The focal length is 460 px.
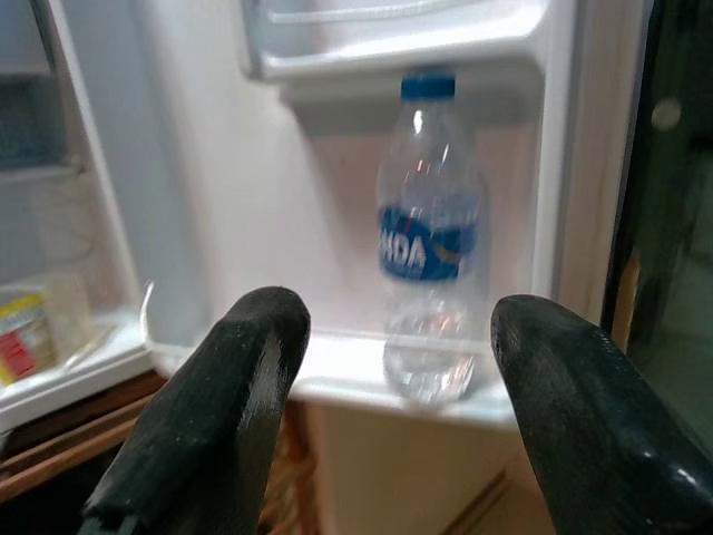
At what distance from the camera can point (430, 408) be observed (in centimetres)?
31.8

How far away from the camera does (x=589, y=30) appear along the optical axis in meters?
0.224

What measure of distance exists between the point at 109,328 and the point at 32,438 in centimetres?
14.0

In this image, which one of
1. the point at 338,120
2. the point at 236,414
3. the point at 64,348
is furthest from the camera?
the point at 64,348

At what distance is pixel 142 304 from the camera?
0.364 meters

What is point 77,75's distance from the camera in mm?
294

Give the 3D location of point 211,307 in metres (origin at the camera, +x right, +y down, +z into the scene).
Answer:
(-0.136, 0.035, 0.419)

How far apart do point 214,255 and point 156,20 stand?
7.39 inches

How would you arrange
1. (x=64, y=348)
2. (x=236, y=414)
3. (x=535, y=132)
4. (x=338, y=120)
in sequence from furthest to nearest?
(x=64, y=348)
(x=338, y=120)
(x=535, y=132)
(x=236, y=414)

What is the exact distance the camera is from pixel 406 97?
25.1cm

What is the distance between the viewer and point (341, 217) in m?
0.346

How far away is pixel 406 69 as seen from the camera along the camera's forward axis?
10.09 inches

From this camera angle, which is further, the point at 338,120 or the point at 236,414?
the point at 338,120

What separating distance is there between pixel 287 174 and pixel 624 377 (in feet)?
1.026

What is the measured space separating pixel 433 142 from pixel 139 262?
0.247 m

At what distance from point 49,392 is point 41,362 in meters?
0.033

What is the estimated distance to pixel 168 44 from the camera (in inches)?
13.13

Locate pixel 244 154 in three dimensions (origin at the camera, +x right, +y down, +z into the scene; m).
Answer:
(-0.090, -0.091, 0.356)

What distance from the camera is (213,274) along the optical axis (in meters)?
0.411

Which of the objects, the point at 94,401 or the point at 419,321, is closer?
the point at 419,321

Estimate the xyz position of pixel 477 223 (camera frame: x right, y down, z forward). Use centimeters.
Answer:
(7.0, -2.7, 26.4)

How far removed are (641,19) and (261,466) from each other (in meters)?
0.292

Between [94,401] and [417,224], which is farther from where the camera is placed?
[94,401]
